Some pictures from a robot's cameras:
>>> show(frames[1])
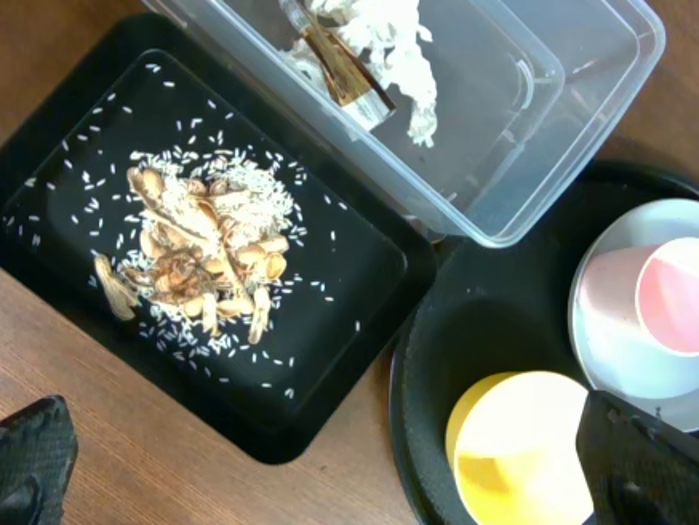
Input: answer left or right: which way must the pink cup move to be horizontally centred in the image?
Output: Left.
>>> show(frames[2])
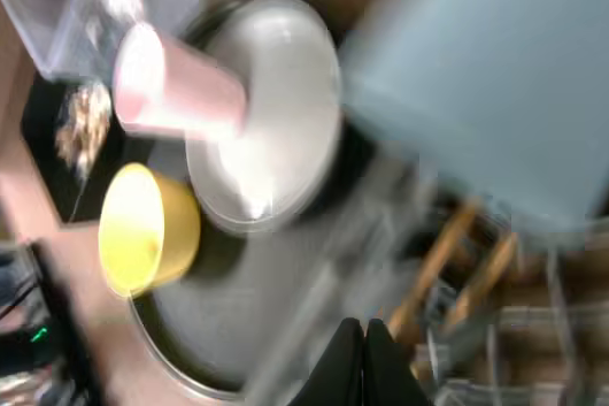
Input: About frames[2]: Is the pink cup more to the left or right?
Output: Left.
